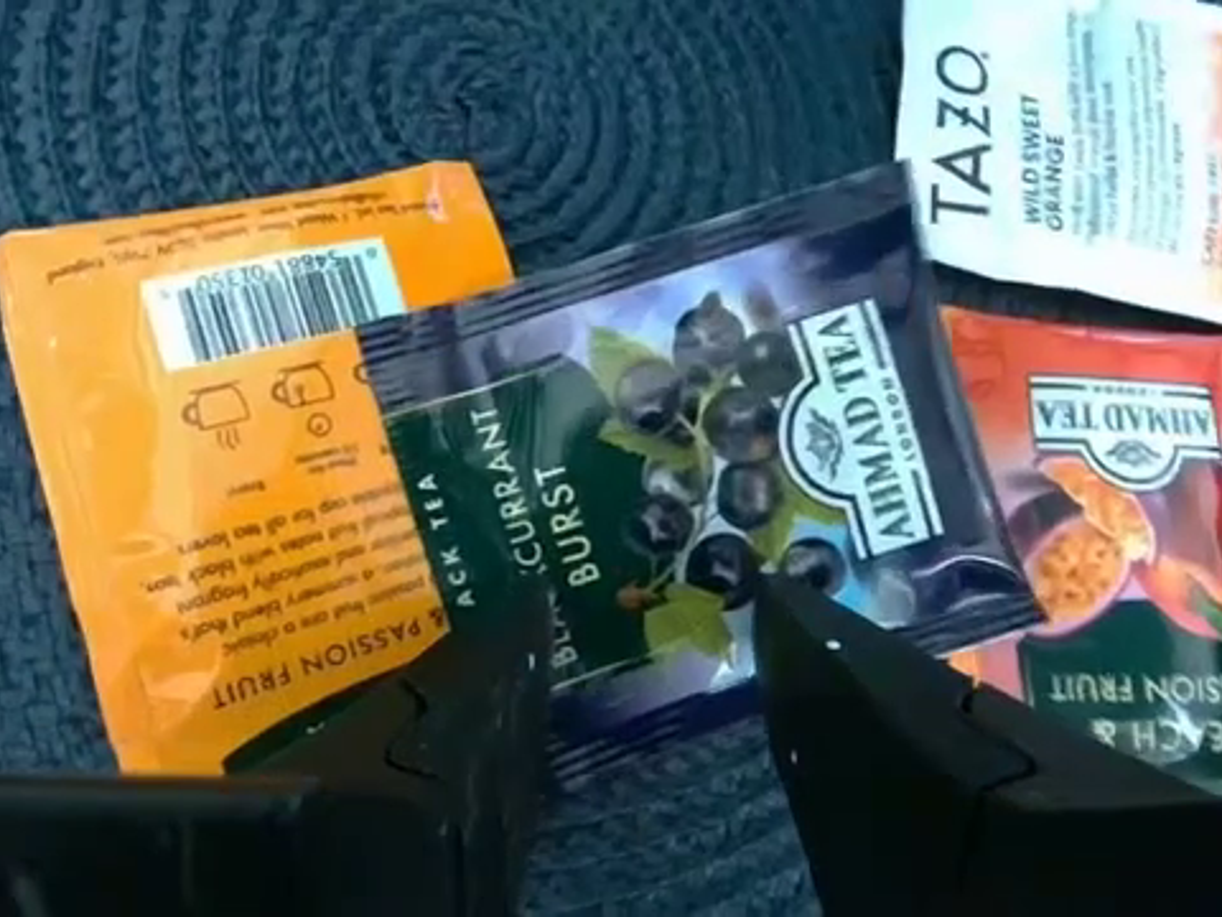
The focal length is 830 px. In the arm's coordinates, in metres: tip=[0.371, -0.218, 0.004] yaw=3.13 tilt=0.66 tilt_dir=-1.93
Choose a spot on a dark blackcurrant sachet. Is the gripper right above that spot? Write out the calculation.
Dark blackcurrant sachet: at (686, 485)
Going straight down, the gripper lands at: (609, 615)
Error right in the picture ≈ 0.011 m
Error up in the picture ≈ 0.018 m
Picture right, in the arm's axes = (cos(yaw), sin(yaw)) = (cos(3.13), sin(3.13)) = (-1.000, 0.012)
Picture up, in the arm's axes = (-sin(yaw), cos(yaw)) = (-0.012, -1.000)
Move = error right * picture right + error up * picture up = 0.011 * (-1.000, 0.012) + 0.018 * (-0.012, -1.000) = (-0.011, -0.018) m
Target = tip + move = (0.371, -0.218) + (-0.011, -0.018) = (0.360, -0.236) m
Distance to move = sqrt((-0.011)^2 + (-0.018)^2) = 0.021 m
Lined up (within 0.02 m)? 0.021 >= 0.02, so no
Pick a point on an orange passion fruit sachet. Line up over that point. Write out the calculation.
Orange passion fruit sachet: at (253, 434)
Going straight down, the gripper lands at: (609, 615)
Error right in the picture ≈ -0.050 m
Error up in the picture ≈ 0.022 m
Picture right, in the arm's axes = (cos(yaw), sin(yaw)) = (cos(3.13), sin(3.13)) = (-1.000, 0.012)
Picture up, in the arm's axes = (-sin(yaw), cos(yaw)) = (-0.012, -1.000)
Move = error right * picture right + error up * picture up = -0.050 * (-1.000, 0.012) + 0.022 * (-0.012, -1.000) = (0.050, -0.023) m
Target = tip + move = (0.371, -0.218) + (0.050, -0.023) = (0.421, -0.241) m
Distance to move = sqrt(0.050^2 + (-0.023)^2) = 0.055 m
Already lined up (within 0.02 m)? 0.055 >= 0.02, so no
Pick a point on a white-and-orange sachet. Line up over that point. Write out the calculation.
White-and-orange sachet: at (1093, 154)
Going straight down, the gripper lands at: (609, 615)
Error right in the picture ≈ 0.086 m
Error up in the picture ≈ 0.080 m
Picture right, in the arm's axes = (cos(yaw), sin(yaw)) = (cos(3.13), sin(3.13)) = (-1.000, 0.012)
Picture up, in the arm's axes = (-sin(yaw), cos(yaw)) = (-0.012, -1.000)
Move = error right * picture right + error up * picture up = 0.086 * (-1.000, 0.012) + 0.080 * (-0.012, -1.000) = (-0.087, -0.079) m
Target = tip + move = (0.371, -0.218) + (-0.087, -0.079) = (0.284, -0.297) m
Distance to move = sqrt((-0.087)^2 + (-0.079)^2) = 0.118 m
Already lined up (within 0.02 m)? 0.118 >= 0.02, so no
